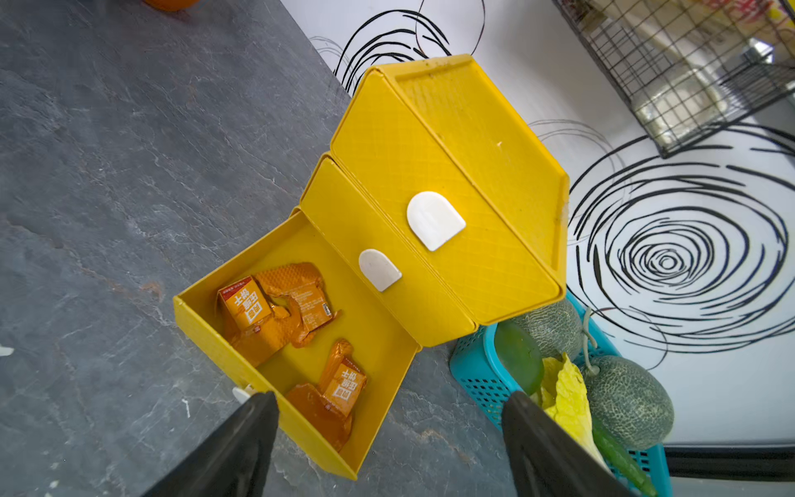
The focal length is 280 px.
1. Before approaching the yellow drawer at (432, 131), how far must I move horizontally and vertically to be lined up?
right by 2.5 centimetres / up by 7.0 centimetres
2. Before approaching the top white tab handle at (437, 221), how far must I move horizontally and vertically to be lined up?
right by 3.2 centimetres / up by 1.7 centimetres
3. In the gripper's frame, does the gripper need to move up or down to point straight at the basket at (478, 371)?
down
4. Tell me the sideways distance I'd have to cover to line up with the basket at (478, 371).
right by 10.6 centimetres
